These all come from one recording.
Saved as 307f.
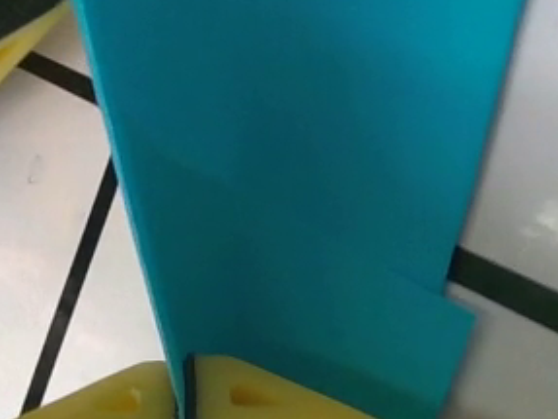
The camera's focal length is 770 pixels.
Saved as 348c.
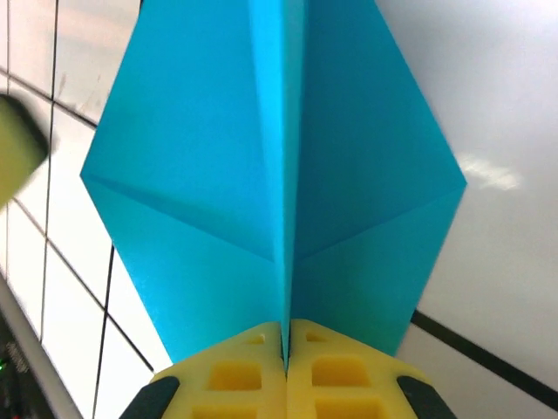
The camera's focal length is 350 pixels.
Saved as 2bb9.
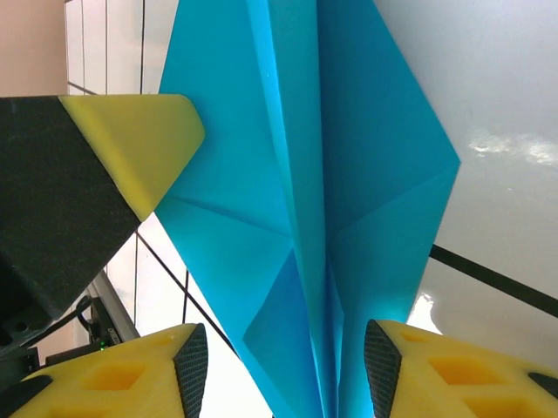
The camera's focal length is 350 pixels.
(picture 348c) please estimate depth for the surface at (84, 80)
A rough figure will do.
About 0.19m
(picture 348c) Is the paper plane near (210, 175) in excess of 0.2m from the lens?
No
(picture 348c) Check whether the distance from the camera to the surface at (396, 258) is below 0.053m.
No
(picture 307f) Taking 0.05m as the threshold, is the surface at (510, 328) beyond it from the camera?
Yes
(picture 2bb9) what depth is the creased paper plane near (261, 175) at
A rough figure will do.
About 0.12m
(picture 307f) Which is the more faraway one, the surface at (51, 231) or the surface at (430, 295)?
The surface at (51, 231)
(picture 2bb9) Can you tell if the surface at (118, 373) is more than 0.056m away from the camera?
Yes
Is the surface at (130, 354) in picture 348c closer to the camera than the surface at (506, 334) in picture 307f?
No
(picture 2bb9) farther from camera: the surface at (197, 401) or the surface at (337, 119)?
The surface at (337, 119)
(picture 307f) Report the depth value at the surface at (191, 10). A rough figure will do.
About 0.08m
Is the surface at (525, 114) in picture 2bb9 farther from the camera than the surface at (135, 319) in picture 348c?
No
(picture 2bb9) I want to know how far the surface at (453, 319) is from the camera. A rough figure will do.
About 0.09m
